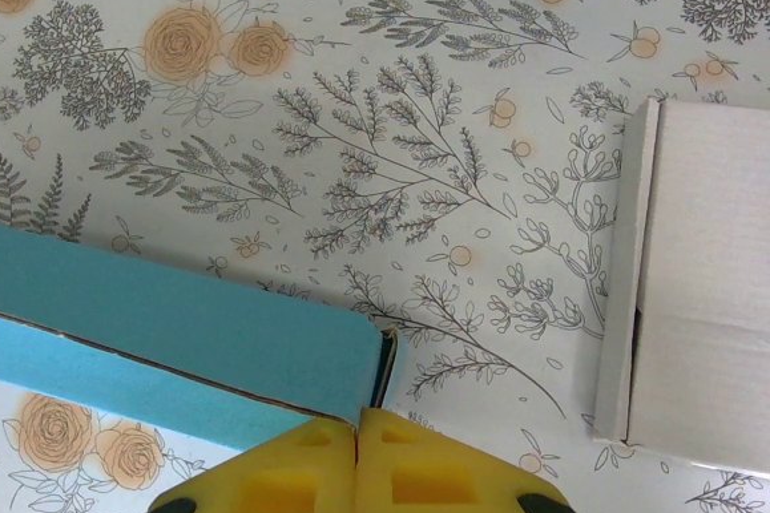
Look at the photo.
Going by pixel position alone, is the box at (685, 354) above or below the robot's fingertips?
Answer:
Above
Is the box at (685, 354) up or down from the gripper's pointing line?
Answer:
Down
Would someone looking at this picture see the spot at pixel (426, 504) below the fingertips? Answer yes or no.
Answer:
Yes
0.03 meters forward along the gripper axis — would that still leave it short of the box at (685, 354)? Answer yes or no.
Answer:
Yes
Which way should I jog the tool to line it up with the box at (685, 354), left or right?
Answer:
right
